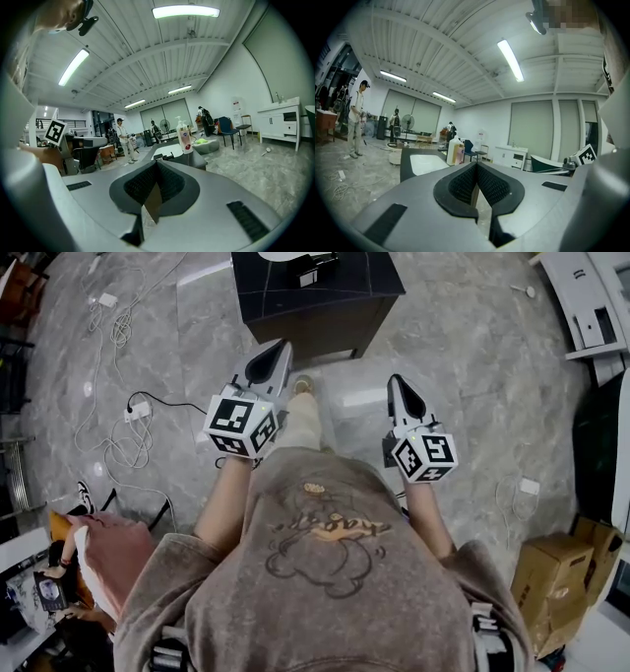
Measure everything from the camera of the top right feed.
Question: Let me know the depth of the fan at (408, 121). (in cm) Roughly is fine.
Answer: about 315 cm

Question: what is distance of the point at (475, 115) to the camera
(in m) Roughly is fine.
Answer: about 4.09 m

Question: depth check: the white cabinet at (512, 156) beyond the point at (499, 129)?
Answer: no

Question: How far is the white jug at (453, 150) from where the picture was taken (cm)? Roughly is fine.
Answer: about 62 cm

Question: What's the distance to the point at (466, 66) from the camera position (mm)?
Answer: about 1859 mm

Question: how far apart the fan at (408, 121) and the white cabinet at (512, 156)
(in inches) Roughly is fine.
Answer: about 195 in

